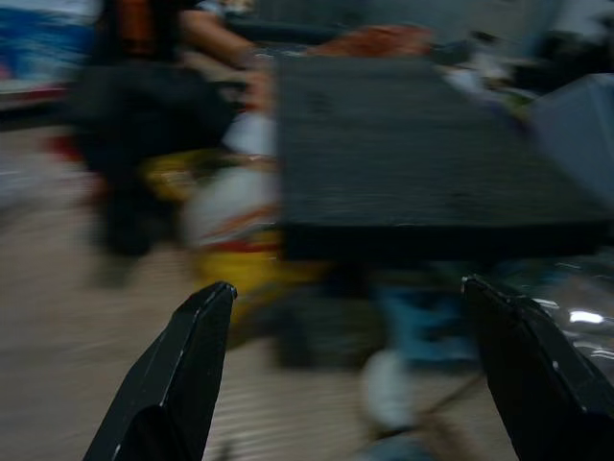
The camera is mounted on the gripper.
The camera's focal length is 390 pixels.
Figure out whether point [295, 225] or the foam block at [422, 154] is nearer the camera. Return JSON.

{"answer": "point [295, 225]"}

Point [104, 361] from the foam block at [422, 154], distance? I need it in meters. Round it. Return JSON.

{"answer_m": 0.17}

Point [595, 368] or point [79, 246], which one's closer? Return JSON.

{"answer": "point [595, 368]"}

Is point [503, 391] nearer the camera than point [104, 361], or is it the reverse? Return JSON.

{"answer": "point [503, 391]"}

